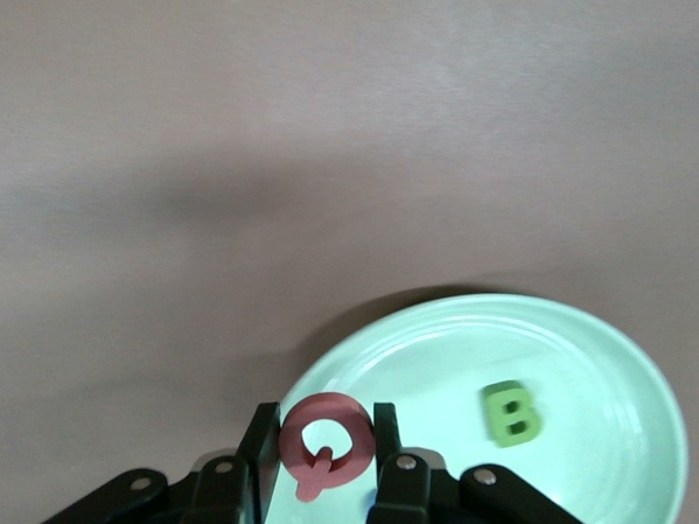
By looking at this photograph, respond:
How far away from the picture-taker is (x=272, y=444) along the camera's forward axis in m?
0.142

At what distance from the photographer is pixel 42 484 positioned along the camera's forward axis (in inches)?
9.04

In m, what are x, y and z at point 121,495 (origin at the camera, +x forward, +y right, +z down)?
(0.104, -0.053, 0.054)

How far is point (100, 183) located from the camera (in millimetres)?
195

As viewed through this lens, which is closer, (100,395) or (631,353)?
(631,353)

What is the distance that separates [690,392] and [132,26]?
1.009 feet

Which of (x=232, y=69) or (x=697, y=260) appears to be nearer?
(x=232, y=69)

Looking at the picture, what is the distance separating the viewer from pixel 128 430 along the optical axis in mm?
223

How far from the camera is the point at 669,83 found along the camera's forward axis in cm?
18.8

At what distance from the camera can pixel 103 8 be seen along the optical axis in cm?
17.9

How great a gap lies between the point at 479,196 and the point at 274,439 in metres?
0.129

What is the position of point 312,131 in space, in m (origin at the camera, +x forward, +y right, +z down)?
(0.191, -0.016, -0.055)

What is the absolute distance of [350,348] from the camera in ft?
0.633

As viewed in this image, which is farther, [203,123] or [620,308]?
[620,308]

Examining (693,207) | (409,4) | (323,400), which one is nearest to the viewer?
(323,400)

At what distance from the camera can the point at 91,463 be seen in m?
0.227

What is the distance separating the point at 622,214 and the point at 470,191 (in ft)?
0.232

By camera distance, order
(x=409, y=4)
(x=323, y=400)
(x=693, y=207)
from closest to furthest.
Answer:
1. (x=323, y=400)
2. (x=409, y=4)
3. (x=693, y=207)

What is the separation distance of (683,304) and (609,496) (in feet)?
0.341

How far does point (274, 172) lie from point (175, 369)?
0.106m

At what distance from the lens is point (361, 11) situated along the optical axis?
0.590ft

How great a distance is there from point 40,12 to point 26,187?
71 millimetres

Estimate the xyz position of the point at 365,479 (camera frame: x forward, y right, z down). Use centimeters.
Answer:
(22.7, 0.8, 11.0)
